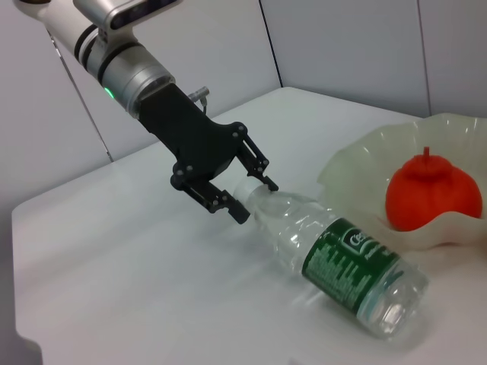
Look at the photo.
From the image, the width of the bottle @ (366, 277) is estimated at 0.057 metres.
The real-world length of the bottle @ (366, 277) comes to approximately 0.184 metres.
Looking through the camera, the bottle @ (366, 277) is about 0.344 metres away.
